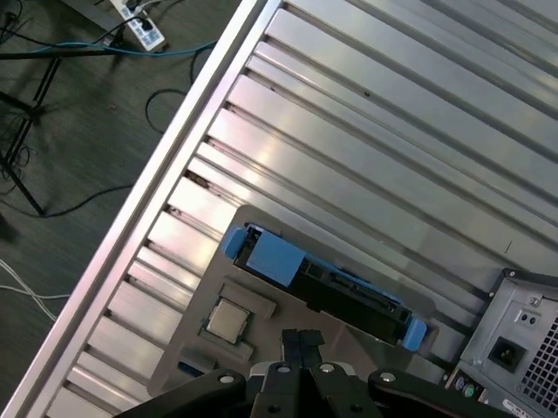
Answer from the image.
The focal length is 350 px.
(1) Determine the distance from the surface at (510, 248) to the surface at (454, 261).
Solution: 5.9 cm
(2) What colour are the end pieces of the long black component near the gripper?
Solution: Blue
(3) The spot at (349, 291) or the surface at (426, 104), farther from camera?
Solution: The surface at (426, 104)
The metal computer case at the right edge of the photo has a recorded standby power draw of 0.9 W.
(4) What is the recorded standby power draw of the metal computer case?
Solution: The recorded standby power draw of the metal computer case is 0.9 W.
(5) What's the range from the camera to the surface at (510, 248)?
Solution: 34.8 cm
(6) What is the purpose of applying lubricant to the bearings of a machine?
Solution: Lubricant reduces friction and wear between the moving parts of the bearings.
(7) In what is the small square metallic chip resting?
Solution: In a grey tray
(8) How far away from the viewer does the surface at (454, 261) sit?
Solution: 34.7 cm
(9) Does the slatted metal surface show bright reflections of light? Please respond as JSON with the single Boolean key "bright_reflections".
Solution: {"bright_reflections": true}
